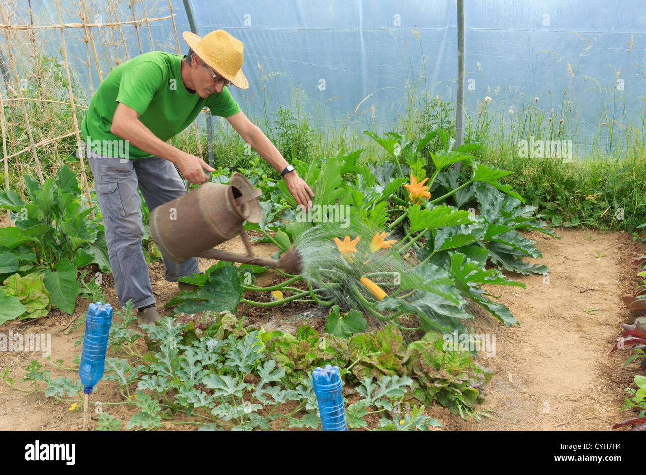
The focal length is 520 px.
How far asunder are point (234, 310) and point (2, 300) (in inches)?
52.3

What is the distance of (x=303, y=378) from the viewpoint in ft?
7.39

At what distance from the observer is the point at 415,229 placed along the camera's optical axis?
10.1 ft

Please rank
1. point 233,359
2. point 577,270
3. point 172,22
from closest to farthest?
point 233,359 < point 577,270 < point 172,22

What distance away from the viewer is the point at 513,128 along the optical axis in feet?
16.5

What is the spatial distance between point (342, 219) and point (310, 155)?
7.87 ft

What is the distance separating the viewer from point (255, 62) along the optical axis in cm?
587

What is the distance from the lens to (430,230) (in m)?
3.48

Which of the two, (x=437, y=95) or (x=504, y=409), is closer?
(x=504, y=409)

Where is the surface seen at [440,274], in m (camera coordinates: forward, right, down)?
(2.64, 0.59, 0.19)

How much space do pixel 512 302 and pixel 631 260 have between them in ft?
3.88

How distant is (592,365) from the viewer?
2775 mm

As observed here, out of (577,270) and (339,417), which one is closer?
(339,417)

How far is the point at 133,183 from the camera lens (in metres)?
2.86

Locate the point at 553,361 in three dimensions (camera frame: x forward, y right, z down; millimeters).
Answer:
(2838, 1249, 674)

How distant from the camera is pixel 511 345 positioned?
9.87 feet

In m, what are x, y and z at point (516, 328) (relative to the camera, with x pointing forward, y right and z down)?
(3.19, 1.18, 0.55)

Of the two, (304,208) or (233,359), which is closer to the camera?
(233,359)

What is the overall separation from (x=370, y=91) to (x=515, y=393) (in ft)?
12.9

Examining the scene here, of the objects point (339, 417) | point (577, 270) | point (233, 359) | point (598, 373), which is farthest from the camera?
point (577, 270)

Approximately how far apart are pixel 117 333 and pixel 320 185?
138 centimetres

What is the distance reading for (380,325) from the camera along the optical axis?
291cm

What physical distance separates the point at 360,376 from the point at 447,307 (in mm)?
642
